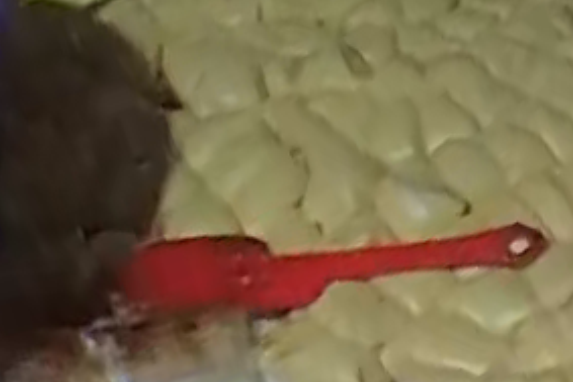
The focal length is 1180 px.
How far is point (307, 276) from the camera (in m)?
0.572
